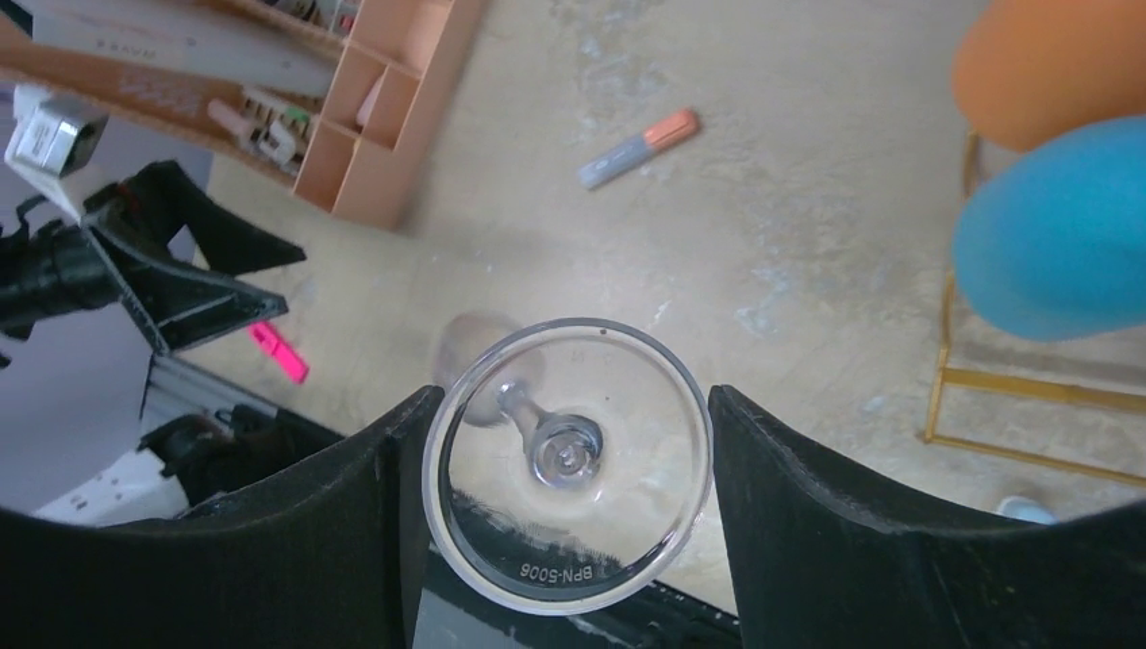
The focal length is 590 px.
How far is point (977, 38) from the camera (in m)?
0.252
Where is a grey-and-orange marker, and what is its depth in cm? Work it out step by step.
Position in the image: (679, 127)
Edge pixels: (581, 182), (696, 116)
Span in the image = √((696 - 581)² + (182 - 116)²) = 133 px
Physical span ≈ 11.8 cm
Distance from the camera = focal length · physical span / span in the image = 590 · 11.8 / 133 = 52.3 cm
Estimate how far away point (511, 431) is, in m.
0.142
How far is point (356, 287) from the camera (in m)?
0.680
